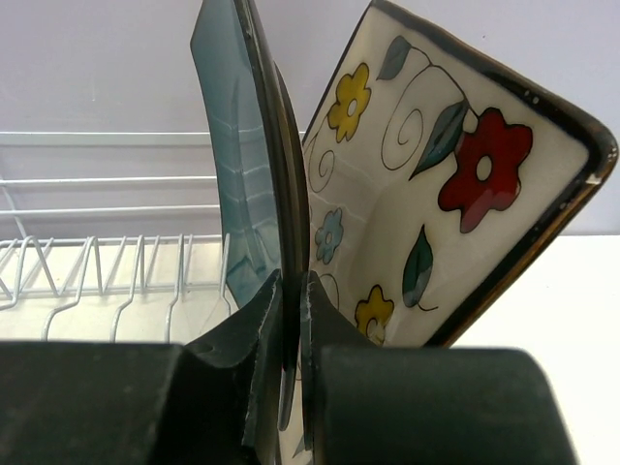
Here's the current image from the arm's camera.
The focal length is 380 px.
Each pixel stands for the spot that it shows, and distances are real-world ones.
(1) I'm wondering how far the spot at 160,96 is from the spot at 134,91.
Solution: 1.8 centimeters
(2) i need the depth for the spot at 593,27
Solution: 28.3 centimeters
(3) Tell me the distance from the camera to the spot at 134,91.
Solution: 27.7 centimeters
